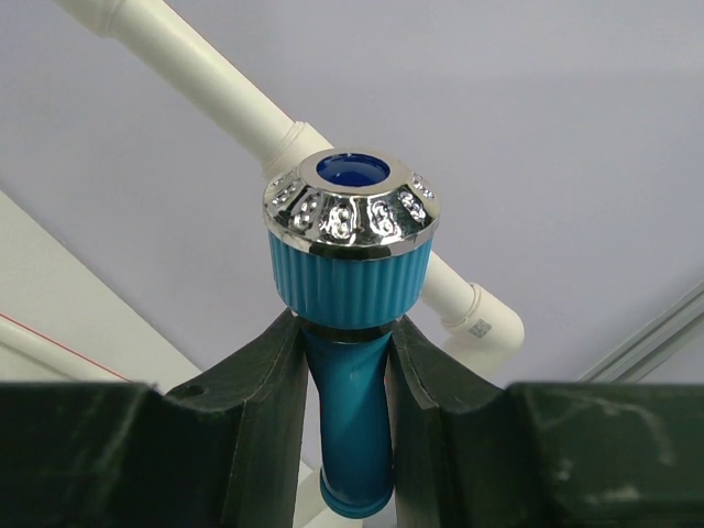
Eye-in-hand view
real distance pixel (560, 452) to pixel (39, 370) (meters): 0.558
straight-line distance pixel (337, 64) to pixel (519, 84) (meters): 0.213
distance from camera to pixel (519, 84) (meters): 0.486
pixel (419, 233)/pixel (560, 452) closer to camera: pixel (560, 452)
